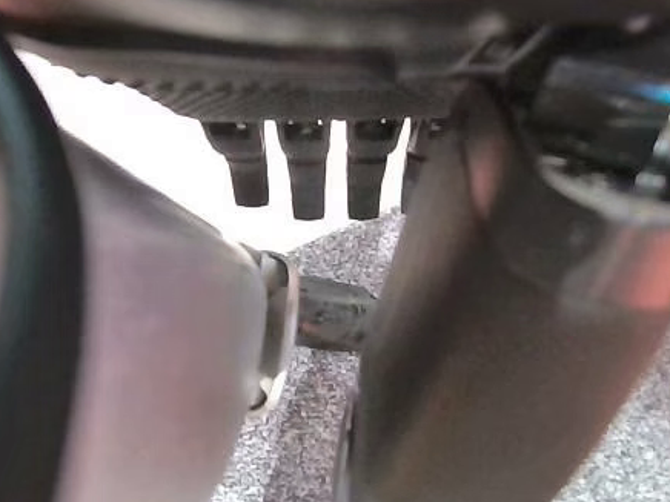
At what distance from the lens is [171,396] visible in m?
0.095

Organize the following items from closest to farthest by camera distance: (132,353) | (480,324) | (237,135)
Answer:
(480,324) → (132,353) → (237,135)

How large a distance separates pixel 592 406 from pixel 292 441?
44.6 cm

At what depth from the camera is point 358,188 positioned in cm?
15.4

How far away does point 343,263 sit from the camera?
50.5cm

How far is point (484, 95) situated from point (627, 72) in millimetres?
16

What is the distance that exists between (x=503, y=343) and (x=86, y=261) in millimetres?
64

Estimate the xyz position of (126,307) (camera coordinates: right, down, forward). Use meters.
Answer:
(-0.037, 0.010, 0.084)

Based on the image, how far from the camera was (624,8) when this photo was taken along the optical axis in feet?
0.164

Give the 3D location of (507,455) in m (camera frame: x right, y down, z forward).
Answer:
(0.026, 0.031, 0.072)

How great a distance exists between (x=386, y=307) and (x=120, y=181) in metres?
0.053

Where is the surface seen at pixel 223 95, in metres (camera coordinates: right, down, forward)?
(-0.018, -0.026, 0.077)

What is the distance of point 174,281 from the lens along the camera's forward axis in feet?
0.318

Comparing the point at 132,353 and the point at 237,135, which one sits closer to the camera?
the point at 132,353

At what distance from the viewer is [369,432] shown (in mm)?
84

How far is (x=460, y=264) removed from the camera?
2.38 inches

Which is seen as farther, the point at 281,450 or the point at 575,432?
the point at 281,450

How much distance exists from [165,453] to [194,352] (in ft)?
0.066

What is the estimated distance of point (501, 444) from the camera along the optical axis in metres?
0.071

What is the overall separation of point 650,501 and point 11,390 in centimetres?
58.7

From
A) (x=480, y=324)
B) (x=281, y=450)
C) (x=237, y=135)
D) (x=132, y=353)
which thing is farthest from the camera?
(x=281, y=450)

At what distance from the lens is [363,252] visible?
50.7cm

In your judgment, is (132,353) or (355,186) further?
(355,186)
